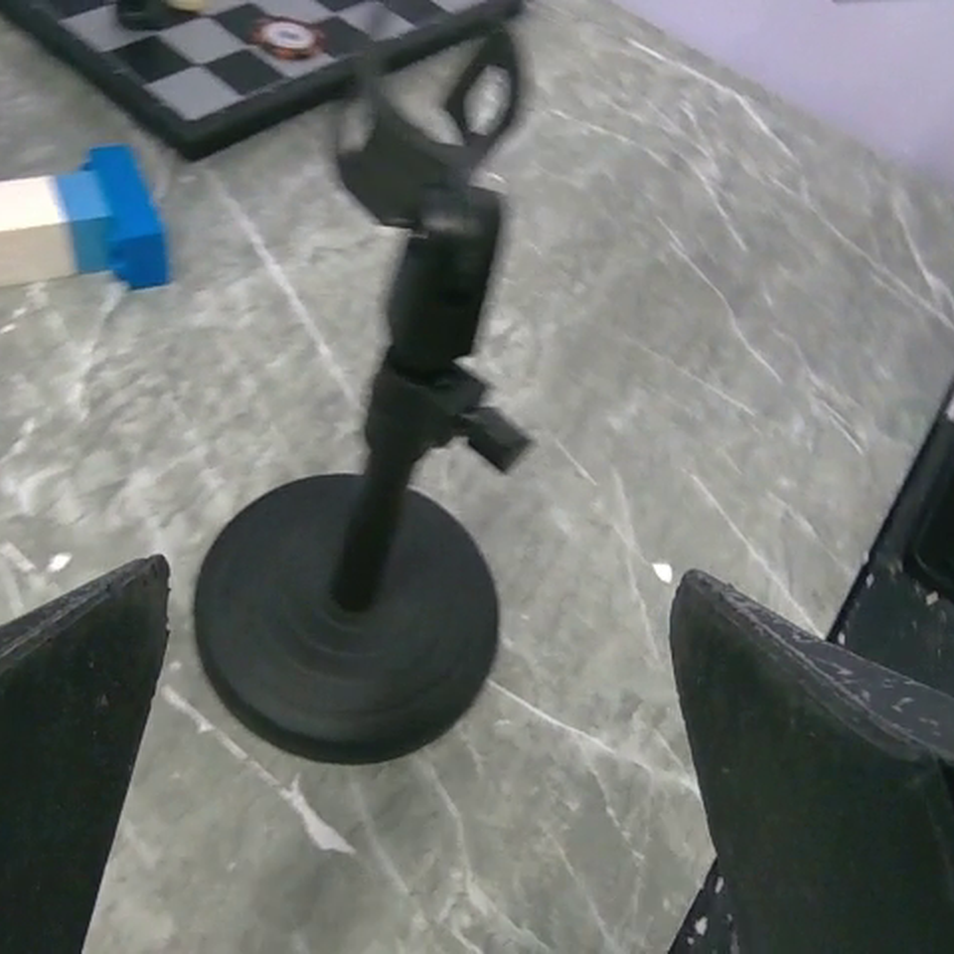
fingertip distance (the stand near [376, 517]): 112 millimeters.
